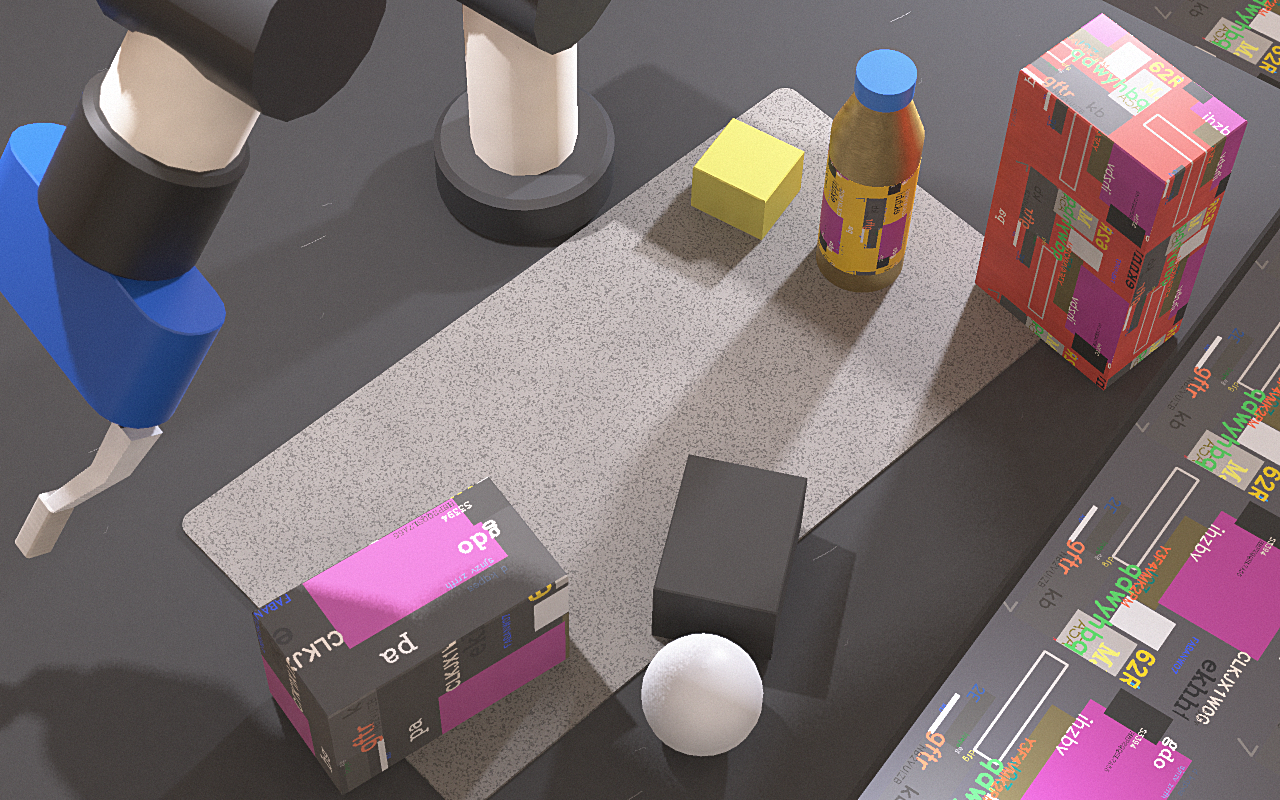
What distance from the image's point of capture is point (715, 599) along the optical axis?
1.144 meters

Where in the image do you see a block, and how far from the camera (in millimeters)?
[747,178], 1307 millimeters

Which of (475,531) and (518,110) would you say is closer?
(475,531)

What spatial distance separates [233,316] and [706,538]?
0.986ft

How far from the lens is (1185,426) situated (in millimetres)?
2156

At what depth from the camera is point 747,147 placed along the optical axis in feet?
4.329

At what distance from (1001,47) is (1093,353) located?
238mm

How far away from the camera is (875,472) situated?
1240 millimetres

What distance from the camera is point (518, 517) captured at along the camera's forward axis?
1.130m

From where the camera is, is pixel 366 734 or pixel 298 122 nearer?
pixel 366 734

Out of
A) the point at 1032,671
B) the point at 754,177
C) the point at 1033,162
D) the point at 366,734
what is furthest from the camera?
the point at 1032,671

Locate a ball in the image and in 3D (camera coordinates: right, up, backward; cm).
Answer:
(702, 695), at (2.8, -13.4, -110.8)

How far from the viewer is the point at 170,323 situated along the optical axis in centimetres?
95.3

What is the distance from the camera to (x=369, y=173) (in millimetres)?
1351

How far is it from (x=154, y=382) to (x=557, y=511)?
304 mm

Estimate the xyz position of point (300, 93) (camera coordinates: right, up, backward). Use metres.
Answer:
(-0.126, 0.114, -0.906)

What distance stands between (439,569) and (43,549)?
0.177 metres

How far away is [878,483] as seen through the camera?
4.065ft

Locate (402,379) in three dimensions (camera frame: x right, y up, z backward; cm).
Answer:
(-12.4, 1.1, -126.9)
